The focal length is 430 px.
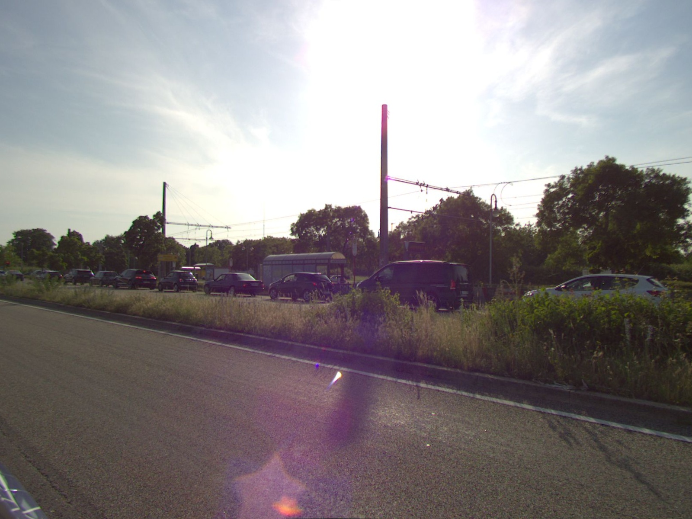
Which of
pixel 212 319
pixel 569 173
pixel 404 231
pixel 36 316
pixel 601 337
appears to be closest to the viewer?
pixel 601 337

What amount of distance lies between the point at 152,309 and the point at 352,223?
128 ft

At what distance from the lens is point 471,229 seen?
120 feet

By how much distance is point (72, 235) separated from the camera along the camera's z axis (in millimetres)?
77371

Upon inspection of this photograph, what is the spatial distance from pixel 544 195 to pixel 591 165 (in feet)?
11.4

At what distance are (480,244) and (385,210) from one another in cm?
1387

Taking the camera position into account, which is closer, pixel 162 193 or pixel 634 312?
pixel 634 312

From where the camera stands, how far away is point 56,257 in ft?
232

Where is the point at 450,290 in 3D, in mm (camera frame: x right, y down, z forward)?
(3836, 1108, 15974)

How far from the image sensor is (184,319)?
1002cm

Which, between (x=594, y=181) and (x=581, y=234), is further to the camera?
(x=581, y=234)

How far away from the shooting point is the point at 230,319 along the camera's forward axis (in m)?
9.32

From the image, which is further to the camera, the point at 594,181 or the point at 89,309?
the point at 594,181

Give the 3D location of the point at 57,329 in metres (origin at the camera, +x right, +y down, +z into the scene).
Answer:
(-7.01, 1.66, 10.38)

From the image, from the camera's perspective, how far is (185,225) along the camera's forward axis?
51534 mm

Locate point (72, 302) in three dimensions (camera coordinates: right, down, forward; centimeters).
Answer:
(-940, 144, 1470)

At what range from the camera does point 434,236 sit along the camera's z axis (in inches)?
1458

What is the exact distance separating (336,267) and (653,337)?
81.8 ft

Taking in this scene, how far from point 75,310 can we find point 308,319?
9836mm

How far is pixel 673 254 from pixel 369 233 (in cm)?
2960

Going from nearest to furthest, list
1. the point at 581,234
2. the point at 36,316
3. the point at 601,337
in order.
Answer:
1. the point at 601,337
2. the point at 36,316
3. the point at 581,234

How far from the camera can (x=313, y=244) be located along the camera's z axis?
185 ft

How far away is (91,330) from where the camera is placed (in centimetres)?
1018
